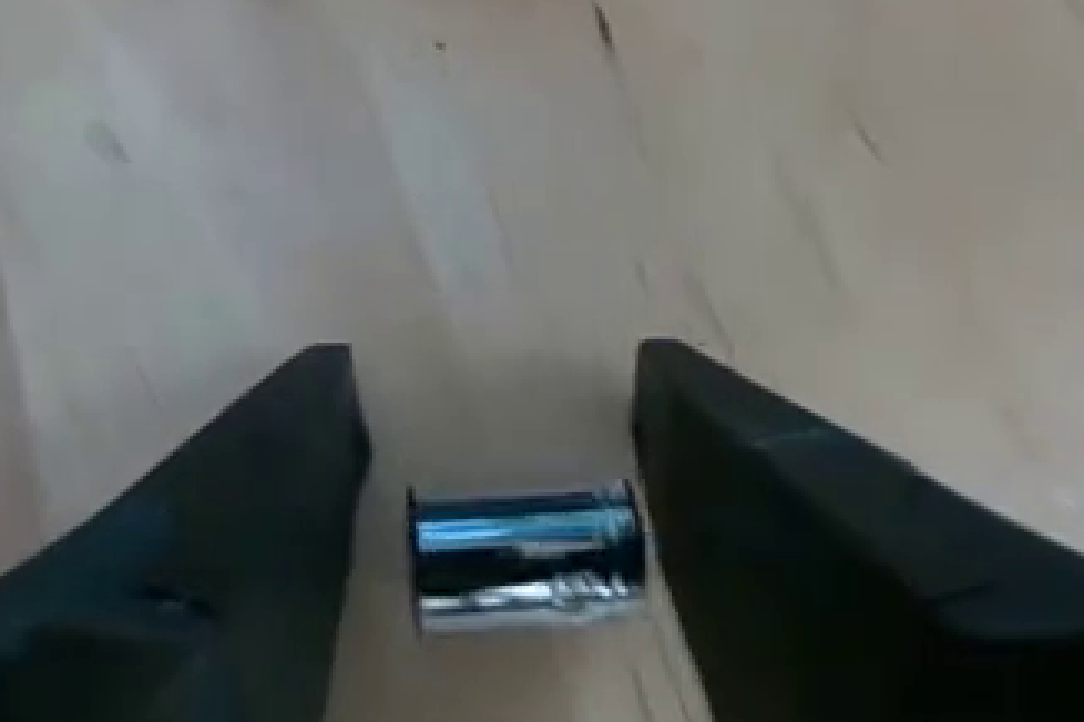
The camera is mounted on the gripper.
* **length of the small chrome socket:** 2.1cm
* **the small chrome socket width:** 1.1cm
